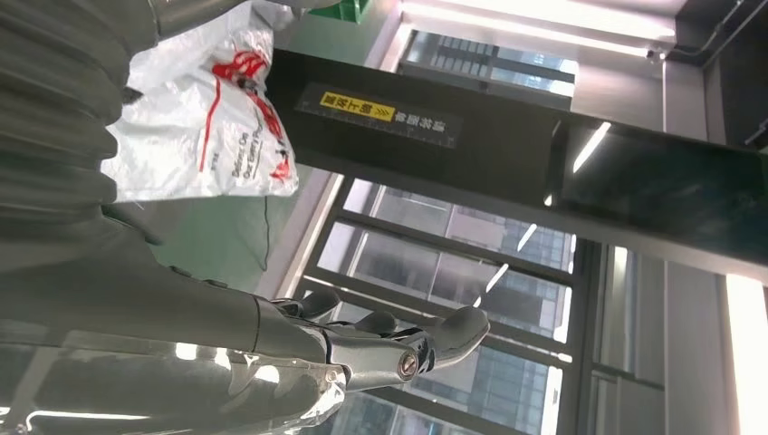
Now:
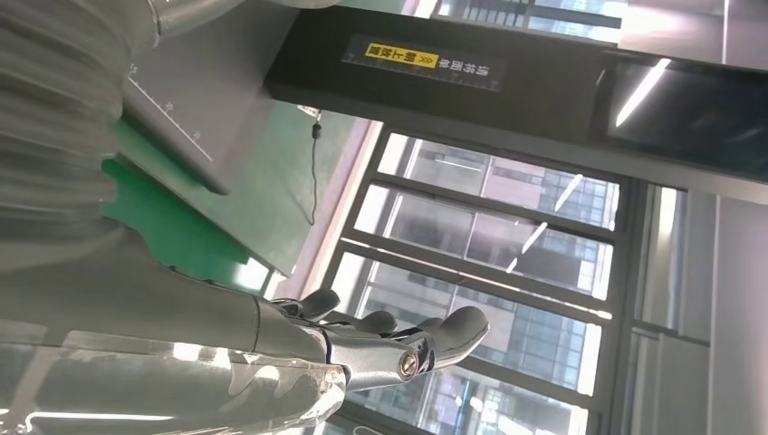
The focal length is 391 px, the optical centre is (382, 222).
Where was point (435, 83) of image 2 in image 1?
[390, 137]
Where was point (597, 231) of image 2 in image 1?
[556, 274]
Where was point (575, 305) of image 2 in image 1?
[537, 348]
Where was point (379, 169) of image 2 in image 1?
[345, 207]
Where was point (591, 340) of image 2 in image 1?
[554, 381]
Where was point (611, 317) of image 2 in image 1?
[571, 360]
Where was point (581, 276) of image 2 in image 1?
[543, 315]
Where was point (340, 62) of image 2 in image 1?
[293, 109]
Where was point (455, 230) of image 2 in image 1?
[420, 267]
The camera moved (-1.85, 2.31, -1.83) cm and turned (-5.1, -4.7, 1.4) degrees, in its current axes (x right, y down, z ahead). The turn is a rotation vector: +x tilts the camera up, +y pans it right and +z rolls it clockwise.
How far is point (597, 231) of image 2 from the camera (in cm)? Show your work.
Match in image 1: (556, 274)
Lens distortion: small
Corrected for the turn = (556, 274) rotated by (5.1, 4.7, -1.4) degrees = (595, 236)
Parallax in y = 236 - 231 = 5 px, too small to triangulate
Estimated depth: about 268.3 cm
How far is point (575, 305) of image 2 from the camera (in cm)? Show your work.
Match in image 1: (537, 348)
Lens distortion: small
Corrected for the turn = (537, 348) rotated by (5.1, 4.7, -1.4) degrees = (574, 310)
Parallax in y = 310 - 305 = 5 px, too small to triangulate
Estimated depth: about 252.5 cm
